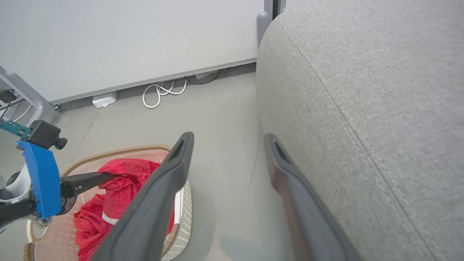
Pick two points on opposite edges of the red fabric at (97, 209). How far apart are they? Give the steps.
Actual size ≈ 19.9 cm
Edges: (75, 239), (135, 159)
Size in pixels = √((135 − 75)² + (239 − 159)²) = 100 px
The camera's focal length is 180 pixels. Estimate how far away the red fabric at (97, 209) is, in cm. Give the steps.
Distance from the camera = focal length × actual size ÷ size in pixels = 180 × 19.9 ÷ 100 = 35.8 cm
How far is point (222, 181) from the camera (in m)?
0.494
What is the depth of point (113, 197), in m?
0.350
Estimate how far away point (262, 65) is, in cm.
34.5
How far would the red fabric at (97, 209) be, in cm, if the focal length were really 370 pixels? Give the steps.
Distance from the camera = focal length × actual size ÷ size in pixels = 370 × 19.9 ÷ 100 = 73.6 cm
